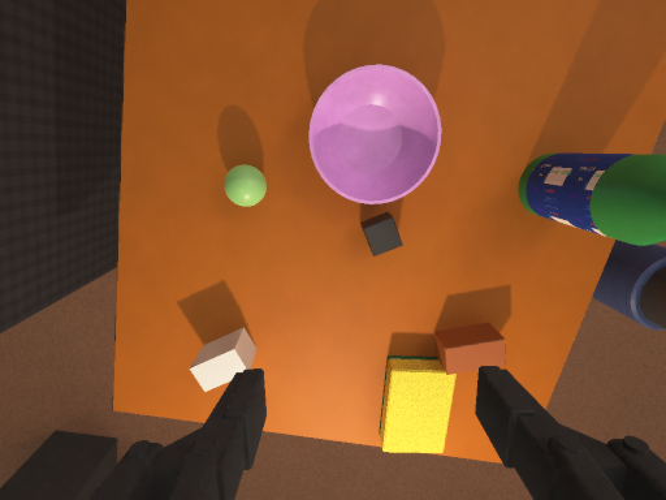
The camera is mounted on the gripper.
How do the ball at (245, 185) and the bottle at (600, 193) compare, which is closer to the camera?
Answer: the bottle
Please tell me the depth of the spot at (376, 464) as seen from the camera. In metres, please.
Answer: 1.332 m
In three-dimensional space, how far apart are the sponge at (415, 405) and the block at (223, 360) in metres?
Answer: 0.221 m
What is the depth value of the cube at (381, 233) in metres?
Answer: 0.350 m
